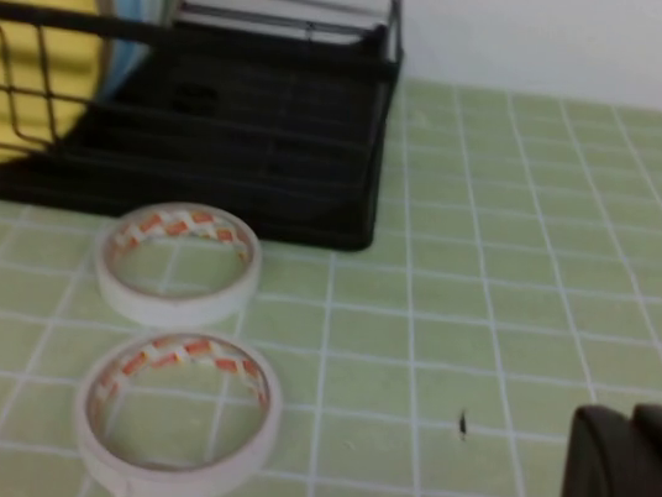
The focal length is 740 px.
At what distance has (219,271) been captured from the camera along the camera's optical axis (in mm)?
425

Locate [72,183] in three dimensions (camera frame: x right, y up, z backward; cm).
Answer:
(-15.6, 3.9, -44.9)

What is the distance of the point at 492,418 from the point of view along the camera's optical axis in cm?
36.6

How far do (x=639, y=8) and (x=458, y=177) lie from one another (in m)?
0.23

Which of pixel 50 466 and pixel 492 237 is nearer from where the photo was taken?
pixel 50 466

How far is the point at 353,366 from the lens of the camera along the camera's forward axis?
0.38 metres

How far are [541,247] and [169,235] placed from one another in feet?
0.78

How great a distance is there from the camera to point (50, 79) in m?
0.44

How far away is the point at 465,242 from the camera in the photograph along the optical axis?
1.564 feet

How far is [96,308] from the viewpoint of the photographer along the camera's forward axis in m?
0.39

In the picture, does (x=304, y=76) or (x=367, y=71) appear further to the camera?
(x=304, y=76)

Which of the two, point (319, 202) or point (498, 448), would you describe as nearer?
point (498, 448)

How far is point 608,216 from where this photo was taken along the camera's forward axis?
52.4 cm

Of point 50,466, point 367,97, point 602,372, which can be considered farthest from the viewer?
point 367,97

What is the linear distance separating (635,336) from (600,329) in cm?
2.0

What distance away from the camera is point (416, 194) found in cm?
51.3

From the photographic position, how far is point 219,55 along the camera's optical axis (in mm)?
387

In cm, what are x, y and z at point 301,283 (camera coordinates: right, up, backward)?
(-1.7, -2.0, -42.5)

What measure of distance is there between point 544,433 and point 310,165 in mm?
223

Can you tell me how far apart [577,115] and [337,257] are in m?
0.31

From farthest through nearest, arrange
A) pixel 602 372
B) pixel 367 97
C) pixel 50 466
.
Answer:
pixel 367 97 > pixel 602 372 > pixel 50 466

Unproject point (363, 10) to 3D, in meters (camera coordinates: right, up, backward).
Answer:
(0.028, 0.205, -0.644)

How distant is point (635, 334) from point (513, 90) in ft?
0.98
